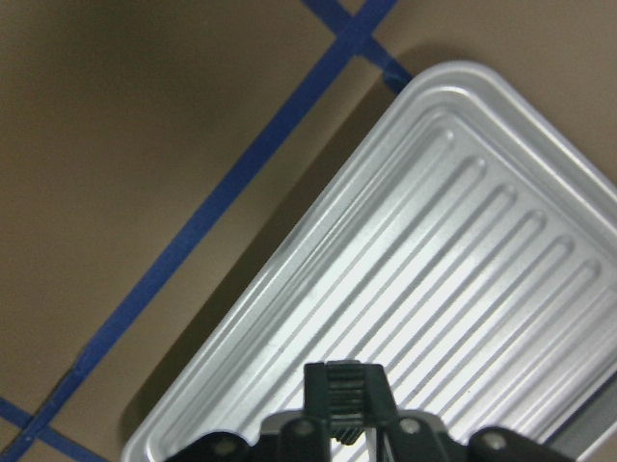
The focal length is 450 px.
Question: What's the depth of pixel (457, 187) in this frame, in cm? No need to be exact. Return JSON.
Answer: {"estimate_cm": 20}

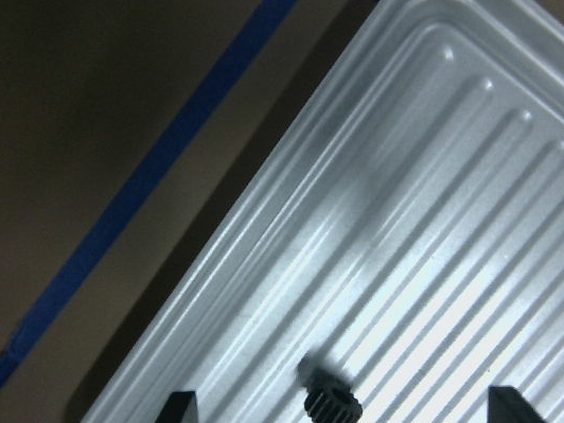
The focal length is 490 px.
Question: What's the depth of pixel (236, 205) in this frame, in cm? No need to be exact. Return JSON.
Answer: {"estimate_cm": 18}

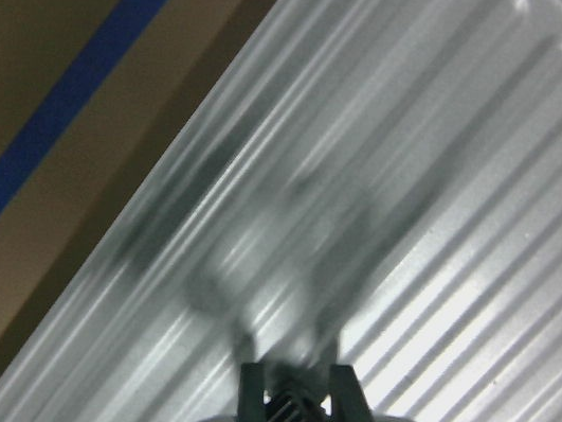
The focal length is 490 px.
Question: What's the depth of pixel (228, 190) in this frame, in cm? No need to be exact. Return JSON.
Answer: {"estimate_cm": 15}

